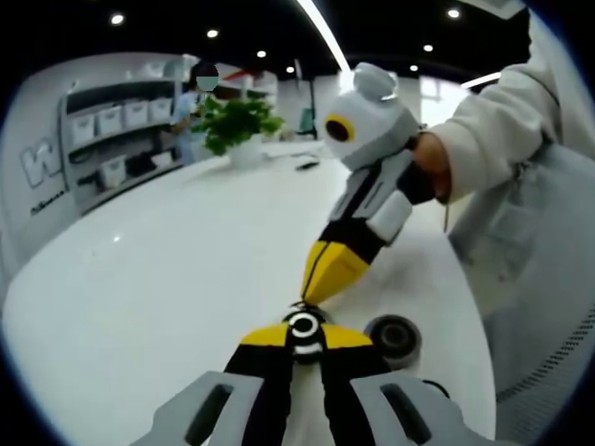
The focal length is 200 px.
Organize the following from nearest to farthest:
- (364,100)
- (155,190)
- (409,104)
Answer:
(364,100) < (155,190) < (409,104)

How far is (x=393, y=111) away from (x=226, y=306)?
21.6 cm

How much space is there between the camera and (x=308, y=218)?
0.311 meters

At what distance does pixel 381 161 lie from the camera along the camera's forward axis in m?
0.162

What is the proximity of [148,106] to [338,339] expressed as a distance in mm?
2416

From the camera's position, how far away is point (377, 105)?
0.134m

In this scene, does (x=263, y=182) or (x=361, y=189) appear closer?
(x=361, y=189)

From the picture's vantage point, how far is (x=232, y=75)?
299.4 cm

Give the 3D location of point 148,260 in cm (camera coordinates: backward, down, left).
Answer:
(-23.0, 5.1, 21.3)

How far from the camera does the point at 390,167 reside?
146mm

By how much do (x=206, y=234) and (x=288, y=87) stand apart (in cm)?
500.5

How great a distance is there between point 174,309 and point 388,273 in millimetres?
215

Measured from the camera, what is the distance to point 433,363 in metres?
0.094

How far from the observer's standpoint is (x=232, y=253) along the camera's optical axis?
0.790ft

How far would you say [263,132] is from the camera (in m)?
0.743

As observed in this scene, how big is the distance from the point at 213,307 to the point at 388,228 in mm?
159

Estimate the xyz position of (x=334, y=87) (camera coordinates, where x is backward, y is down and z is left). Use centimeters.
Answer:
(-400.8, -322.1, -86.0)

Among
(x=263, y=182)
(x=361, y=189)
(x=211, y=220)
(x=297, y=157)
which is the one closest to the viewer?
(x=361, y=189)

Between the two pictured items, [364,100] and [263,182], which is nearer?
[364,100]

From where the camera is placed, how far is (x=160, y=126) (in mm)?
1908

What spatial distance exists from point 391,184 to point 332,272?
0.249 feet

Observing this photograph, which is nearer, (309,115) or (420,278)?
(420,278)

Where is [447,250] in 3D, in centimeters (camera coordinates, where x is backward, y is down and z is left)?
(-20.9, 3.3, -19.4)
